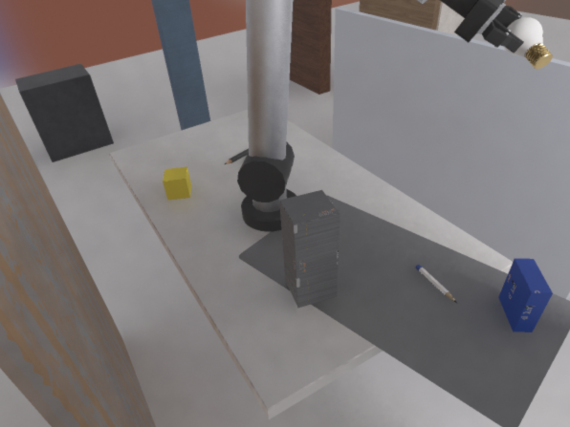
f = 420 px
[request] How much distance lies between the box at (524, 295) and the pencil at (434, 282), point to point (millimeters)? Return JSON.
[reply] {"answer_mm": 145}
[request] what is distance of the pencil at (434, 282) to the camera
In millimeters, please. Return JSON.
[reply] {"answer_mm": 744}
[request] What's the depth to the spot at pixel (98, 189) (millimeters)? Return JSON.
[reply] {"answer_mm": 2499}
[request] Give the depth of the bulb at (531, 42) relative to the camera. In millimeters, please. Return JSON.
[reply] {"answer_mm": 635}
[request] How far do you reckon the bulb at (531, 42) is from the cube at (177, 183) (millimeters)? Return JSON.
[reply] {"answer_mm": 721}
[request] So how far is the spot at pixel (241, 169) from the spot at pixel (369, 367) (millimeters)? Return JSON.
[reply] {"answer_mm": 981}
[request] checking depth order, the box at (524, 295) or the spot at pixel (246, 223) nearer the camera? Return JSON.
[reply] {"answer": "box at (524, 295)"}
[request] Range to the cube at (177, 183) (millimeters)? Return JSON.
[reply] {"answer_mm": 984}
